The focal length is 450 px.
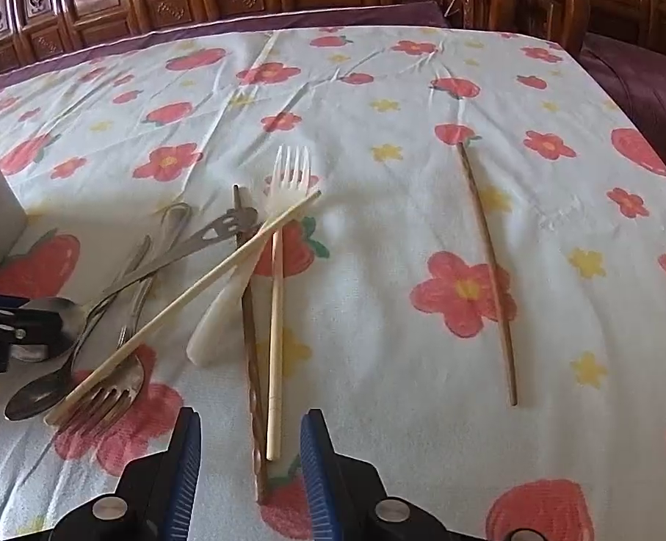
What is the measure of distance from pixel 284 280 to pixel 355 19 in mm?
925

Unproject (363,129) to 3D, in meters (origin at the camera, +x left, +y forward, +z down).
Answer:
(-0.026, 0.346, -0.111)

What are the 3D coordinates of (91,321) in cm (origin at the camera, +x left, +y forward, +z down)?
(13.2, 22.2, 2.7)

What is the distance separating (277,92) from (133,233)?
214 mm

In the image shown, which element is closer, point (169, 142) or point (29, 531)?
point (29, 531)

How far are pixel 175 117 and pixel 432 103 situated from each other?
23.6cm

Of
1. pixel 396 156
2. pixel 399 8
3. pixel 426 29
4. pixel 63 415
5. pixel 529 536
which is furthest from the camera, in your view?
pixel 399 8

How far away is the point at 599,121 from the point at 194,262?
0.38 meters

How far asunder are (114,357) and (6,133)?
45.5cm

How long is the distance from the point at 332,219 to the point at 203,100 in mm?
236

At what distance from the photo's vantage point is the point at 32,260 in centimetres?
26.4

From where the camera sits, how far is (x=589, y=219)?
10.35 inches

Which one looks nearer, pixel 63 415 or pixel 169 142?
pixel 63 415

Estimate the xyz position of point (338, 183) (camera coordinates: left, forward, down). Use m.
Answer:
(-0.004, 0.294, -0.057)

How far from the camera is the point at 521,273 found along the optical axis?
23.3 centimetres

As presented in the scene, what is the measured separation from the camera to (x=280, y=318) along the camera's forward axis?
0.22 meters

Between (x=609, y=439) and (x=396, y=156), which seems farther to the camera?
(x=396, y=156)

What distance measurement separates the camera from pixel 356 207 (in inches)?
10.86

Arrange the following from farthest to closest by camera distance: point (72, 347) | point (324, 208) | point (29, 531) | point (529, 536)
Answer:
point (324, 208) → point (72, 347) → point (29, 531) → point (529, 536)

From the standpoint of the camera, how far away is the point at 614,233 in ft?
0.83

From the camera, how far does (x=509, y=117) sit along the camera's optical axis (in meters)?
0.36

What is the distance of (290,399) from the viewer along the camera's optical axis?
0.19 meters

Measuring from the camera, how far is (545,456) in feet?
0.53
